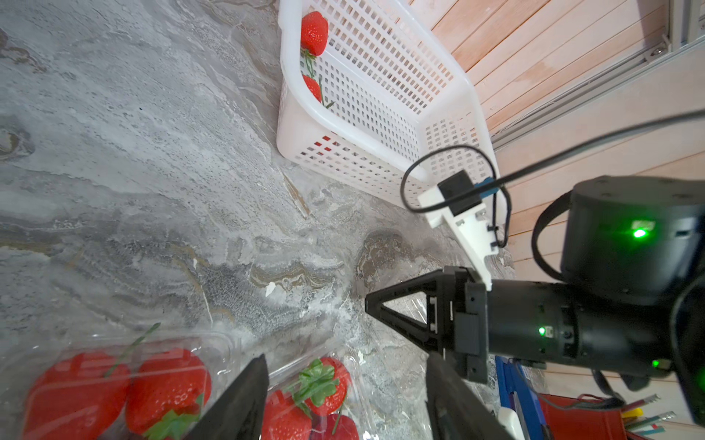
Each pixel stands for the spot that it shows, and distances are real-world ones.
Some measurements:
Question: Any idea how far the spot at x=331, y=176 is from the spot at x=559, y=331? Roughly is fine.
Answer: 239 mm

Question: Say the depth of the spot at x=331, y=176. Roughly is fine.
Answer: 294 mm

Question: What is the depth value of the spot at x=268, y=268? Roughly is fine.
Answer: 221 mm

